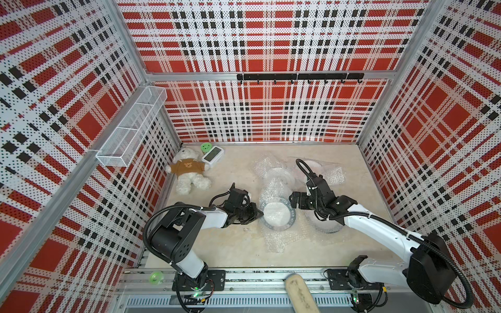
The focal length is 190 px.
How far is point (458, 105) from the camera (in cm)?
64.5
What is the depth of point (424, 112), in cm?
78.8
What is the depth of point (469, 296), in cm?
35.9
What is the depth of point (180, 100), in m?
1.035
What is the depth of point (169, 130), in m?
1.142
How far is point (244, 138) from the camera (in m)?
1.279
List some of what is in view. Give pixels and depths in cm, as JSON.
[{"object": "white embossed plate", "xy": [277, 181], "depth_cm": 93.2}, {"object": "beige teddy bear", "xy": [186, 165], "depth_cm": 101.5}, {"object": "black hook rail", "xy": [358, 77], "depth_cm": 89.5}, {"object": "white green small device", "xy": [214, 155], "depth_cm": 111.3}]
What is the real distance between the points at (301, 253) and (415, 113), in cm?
78.6
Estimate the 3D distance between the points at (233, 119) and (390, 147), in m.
0.872
